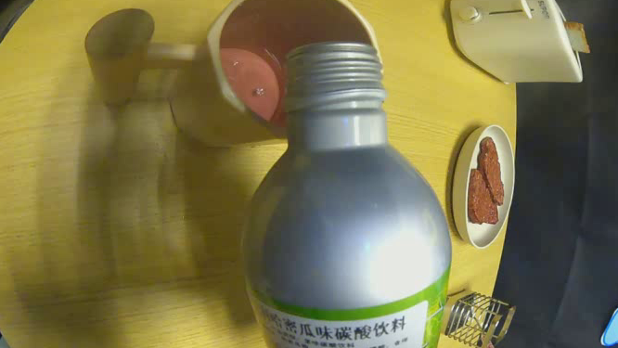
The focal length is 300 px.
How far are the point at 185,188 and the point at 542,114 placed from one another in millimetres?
721

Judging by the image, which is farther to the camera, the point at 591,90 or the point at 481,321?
the point at 591,90

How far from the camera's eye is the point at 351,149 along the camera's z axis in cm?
7.9

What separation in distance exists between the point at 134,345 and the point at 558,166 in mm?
783

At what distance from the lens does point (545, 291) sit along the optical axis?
48.3 centimetres

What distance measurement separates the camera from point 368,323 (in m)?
0.065

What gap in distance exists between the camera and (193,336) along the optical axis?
201 mm

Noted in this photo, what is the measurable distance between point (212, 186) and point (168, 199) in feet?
0.113

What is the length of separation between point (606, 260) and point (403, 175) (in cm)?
69.2

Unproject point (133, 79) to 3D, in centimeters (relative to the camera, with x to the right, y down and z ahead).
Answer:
(-12.9, -8.6, 18.4)

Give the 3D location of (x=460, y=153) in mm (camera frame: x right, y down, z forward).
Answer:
(200, -39, 374)

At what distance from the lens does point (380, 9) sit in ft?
1.003

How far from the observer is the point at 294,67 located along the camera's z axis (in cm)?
8.2

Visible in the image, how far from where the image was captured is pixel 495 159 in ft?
1.385

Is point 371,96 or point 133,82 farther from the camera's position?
point 133,82

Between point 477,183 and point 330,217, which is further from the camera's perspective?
point 477,183

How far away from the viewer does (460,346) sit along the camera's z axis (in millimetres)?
431
